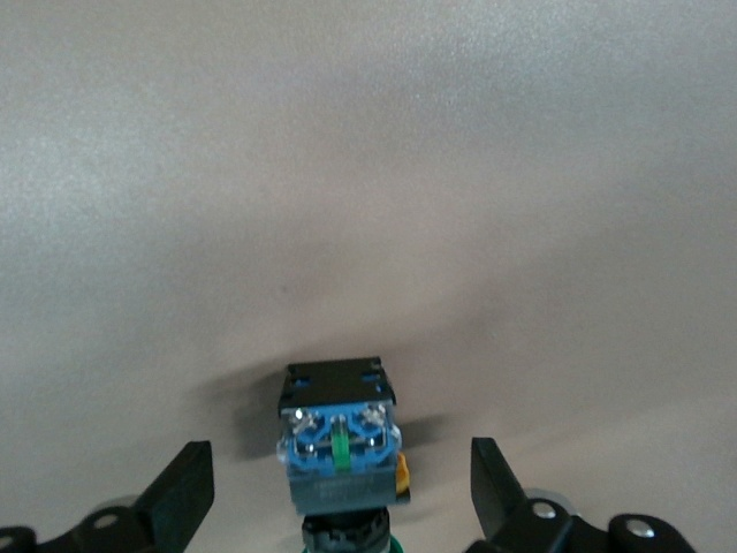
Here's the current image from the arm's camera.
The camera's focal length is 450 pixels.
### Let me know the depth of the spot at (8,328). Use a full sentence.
Along the camera's viewing axis, the spot at (8,328) is 137 millimeters out.

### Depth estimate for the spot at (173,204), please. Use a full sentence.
The spot at (173,204) sits 132 millimeters from the camera.

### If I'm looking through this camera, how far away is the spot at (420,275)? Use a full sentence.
In camera coordinates, the spot at (420,275) has a depth of 147 millimeters.

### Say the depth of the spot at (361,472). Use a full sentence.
The camera sees the spot at (361,472) at a depth of 134 millimeters.

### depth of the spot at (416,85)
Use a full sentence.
The z-distance from the camera to the spot at (416,85) is 130 millimeters.

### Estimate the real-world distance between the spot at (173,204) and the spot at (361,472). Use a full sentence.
The spot at (173,204) and the spot at (361,472) are 98 millimeters apart.

